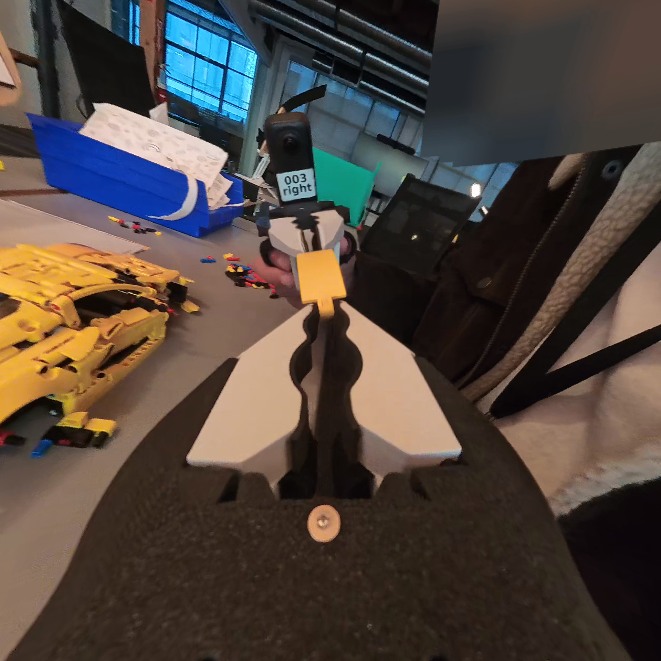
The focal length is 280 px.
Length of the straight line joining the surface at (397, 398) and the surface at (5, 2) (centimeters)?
around 563.3 centimetres
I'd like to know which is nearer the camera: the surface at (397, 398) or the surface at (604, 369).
the surface at (397, 398)
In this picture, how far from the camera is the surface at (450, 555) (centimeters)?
around 4.6 centimetres
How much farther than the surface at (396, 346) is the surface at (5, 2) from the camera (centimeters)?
around 280.8 centimetres
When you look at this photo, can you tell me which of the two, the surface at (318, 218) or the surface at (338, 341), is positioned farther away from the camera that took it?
the surface at (338, 341)
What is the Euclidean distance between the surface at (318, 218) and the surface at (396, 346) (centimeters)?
around 18.0 centimetres
